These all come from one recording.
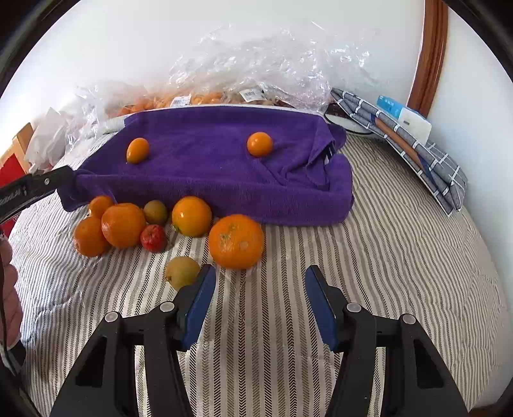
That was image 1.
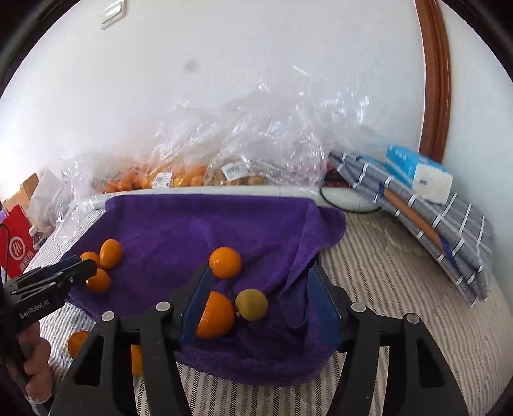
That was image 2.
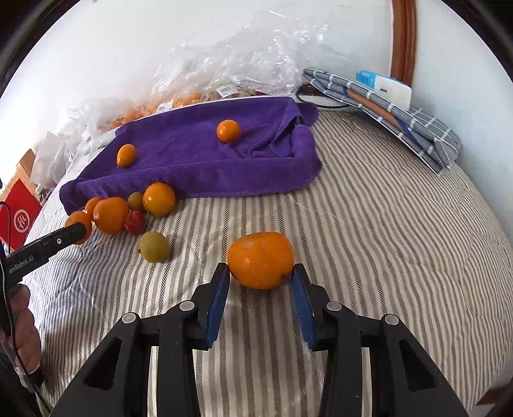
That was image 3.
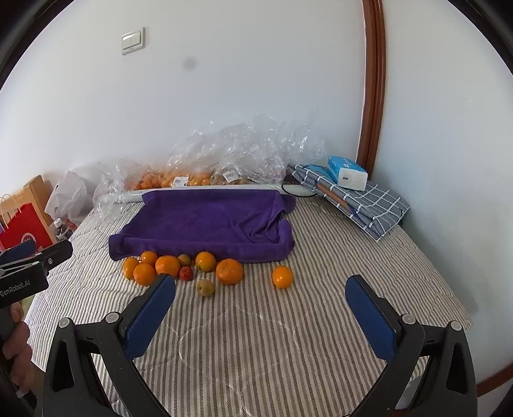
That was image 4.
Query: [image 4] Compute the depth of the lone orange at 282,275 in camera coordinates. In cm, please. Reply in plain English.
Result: 28.6cm, roughly.
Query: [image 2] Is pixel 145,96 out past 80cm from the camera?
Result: No.
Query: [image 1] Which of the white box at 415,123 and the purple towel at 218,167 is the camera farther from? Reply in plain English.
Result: The white box is deeper.
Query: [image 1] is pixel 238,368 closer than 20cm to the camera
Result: Yes.
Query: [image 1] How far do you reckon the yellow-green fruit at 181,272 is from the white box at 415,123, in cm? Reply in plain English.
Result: My estimate is 45.8cm.
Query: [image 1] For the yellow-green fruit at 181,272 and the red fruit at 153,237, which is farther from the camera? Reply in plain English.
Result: The red fruit sits farther back.
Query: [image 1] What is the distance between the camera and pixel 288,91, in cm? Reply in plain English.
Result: 32.0cm from the camera.
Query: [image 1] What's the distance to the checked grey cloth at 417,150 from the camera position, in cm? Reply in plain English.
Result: The depth is 22.3cm.
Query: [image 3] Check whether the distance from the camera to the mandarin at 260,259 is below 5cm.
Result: No.
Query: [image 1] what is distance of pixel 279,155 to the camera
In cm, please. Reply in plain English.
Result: Approximately 24.2cm.
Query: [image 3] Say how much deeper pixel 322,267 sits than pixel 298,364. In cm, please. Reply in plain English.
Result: Around 4.1cm, I think.
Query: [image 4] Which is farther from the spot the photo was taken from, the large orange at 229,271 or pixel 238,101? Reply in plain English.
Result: Pixel 238,101, it's more distant.
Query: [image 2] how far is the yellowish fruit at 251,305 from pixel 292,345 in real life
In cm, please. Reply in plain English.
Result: Approximately 4.6cm.
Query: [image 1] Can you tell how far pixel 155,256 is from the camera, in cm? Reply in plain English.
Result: The depth is 15.2cm.
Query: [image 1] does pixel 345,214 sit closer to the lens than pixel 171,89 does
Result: Yes.
